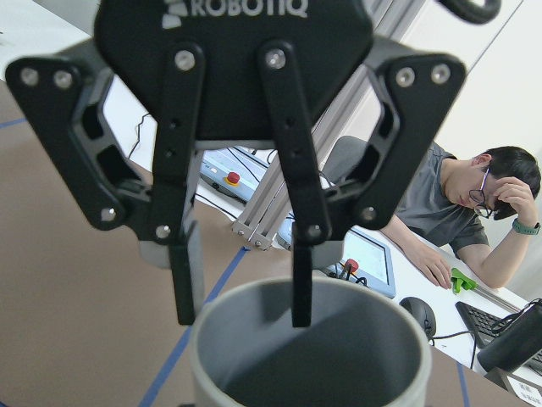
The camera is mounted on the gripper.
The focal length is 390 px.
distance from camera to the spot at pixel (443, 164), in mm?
1301 mm
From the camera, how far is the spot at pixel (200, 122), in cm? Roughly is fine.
12 cm
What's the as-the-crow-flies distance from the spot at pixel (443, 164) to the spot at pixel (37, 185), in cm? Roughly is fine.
118 cm
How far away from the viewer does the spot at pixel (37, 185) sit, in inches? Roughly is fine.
20 in
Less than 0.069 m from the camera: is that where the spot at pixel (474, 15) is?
no
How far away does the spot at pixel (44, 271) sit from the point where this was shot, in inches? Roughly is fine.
16 in
